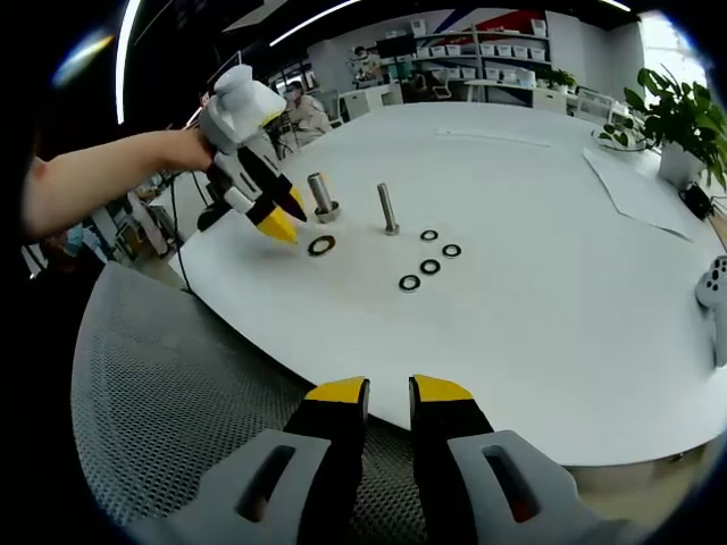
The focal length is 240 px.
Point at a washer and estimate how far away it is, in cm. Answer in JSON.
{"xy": [326, 239], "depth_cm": 29.7}
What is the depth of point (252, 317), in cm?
23.5
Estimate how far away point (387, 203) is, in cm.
24.4
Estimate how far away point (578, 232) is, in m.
0.208
